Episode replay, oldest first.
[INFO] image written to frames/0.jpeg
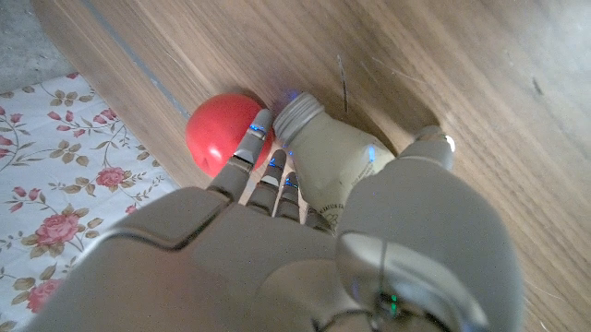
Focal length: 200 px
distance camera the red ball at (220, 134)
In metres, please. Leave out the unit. 0.151
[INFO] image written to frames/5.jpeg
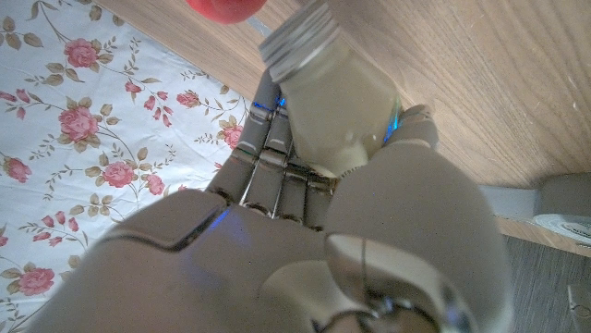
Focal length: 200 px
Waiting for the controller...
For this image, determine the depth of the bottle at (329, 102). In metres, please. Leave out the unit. 0.093
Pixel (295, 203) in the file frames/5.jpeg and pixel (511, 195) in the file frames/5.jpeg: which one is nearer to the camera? pixel (295, 203) in the file frames/5.jpeg
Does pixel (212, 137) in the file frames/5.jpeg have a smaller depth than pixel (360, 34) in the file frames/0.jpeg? nope
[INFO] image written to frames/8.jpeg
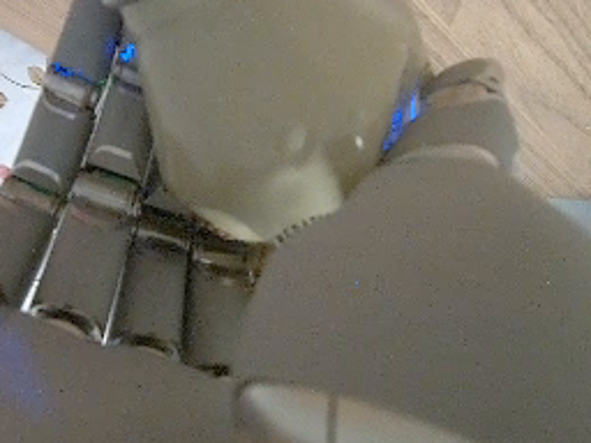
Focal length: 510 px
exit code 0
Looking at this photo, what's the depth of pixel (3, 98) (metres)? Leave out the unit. 0.414
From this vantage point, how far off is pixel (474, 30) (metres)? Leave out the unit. 0.278
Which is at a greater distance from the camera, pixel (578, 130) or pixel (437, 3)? pixel (578, 130)
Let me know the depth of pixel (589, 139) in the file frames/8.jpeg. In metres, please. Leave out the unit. 0.354
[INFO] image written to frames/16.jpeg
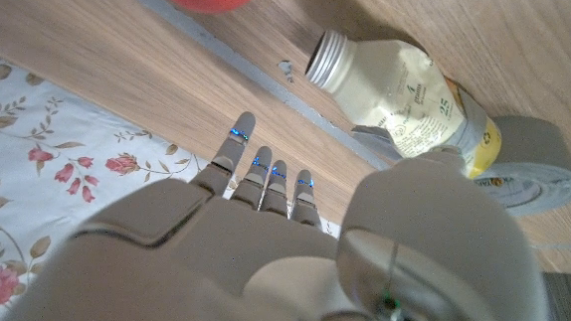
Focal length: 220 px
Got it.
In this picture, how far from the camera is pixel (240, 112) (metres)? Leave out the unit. 0.284
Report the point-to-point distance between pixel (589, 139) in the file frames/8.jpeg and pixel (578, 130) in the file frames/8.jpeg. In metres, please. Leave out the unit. 0.013
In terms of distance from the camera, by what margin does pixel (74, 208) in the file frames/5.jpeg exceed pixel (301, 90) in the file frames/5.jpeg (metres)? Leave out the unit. 0.280
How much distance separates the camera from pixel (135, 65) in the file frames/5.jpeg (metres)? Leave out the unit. 0.392
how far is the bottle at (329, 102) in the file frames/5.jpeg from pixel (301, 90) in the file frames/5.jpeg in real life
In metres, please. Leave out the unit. 0.014
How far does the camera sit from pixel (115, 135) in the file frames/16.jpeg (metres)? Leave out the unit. 0.356
